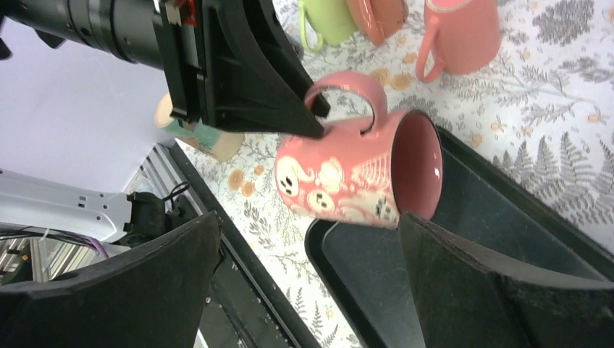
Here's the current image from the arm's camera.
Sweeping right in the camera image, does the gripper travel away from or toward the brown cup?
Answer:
toward
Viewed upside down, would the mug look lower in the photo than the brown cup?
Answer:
no
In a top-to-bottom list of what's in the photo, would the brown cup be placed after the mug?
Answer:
no
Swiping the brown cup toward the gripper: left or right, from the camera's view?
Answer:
left
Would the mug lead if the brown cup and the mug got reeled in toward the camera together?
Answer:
yes
